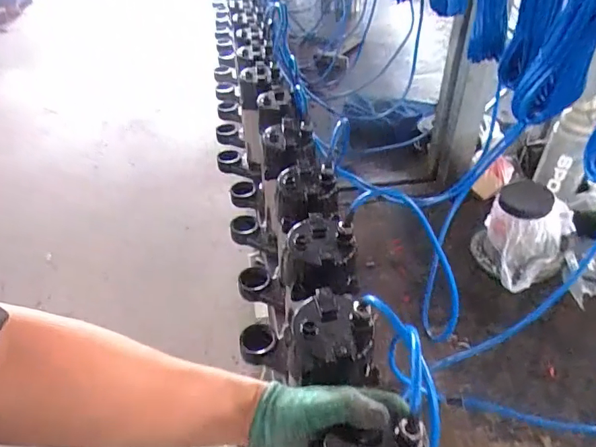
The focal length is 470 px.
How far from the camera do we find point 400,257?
899 millimetres

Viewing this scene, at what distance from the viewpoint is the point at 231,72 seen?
1635 millimetres

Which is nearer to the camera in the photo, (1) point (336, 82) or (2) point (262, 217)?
(2) point (262, 217)

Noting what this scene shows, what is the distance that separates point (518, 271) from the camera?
0.813 meters

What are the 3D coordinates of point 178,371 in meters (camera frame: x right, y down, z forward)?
(-0.104, 0.129, 0.407)

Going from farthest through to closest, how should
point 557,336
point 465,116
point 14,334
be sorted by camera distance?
point 465,116 → point 557,336 → point 14,334

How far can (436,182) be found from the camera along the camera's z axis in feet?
3.560

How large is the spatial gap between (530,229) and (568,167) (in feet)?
0.637

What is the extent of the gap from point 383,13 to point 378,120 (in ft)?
2.321

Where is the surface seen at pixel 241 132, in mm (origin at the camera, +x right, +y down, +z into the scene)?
(-142, -231, 1186)

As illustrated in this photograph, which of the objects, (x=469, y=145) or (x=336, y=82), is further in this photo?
(x=336, y=82)

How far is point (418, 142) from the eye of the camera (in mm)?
1126

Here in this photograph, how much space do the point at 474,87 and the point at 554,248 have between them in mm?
336

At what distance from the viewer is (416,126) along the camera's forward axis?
113.8 cm

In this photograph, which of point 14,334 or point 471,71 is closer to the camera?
point 14,334

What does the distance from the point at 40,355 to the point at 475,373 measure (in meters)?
0.587

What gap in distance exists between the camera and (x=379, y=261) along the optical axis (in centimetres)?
90.3

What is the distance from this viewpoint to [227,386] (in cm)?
42.0

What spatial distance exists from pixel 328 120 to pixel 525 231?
2.103 ft

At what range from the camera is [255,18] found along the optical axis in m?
1.304

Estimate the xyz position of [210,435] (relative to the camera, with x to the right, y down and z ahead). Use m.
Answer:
(-0.079, 0.191, 0.422)

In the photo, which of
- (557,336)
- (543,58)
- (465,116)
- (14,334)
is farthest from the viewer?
(465,116)

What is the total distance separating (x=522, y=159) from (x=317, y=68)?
858 mm
